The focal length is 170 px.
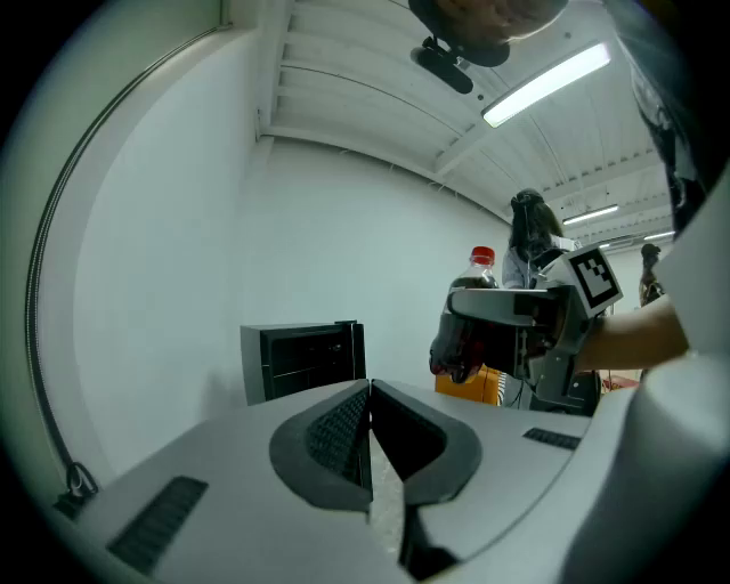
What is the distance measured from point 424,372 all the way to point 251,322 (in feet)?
5.433

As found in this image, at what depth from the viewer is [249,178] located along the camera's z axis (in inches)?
44.54

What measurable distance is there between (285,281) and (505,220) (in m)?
3.881

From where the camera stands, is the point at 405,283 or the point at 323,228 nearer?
the point at 323,228

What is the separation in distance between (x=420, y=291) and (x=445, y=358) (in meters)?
1.613

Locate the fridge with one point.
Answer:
(302,356)

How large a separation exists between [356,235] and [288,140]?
1256 mm

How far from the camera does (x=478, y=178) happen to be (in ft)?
6.518

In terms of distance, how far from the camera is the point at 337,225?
1437 mm

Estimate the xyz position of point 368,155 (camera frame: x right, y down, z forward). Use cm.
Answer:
(1.5, -156.2, 166.8)

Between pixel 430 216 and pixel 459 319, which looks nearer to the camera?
pixel 459 319

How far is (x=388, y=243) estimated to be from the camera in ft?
5.335

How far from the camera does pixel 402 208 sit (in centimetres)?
174.7

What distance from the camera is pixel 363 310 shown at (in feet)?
4.778

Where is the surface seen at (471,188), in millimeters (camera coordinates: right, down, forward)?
(1612, -1607, 2201)

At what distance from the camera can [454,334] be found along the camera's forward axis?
16.4 centimetres

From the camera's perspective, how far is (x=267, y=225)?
1.198 m

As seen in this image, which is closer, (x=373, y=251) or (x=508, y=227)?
(x=373, y=251)
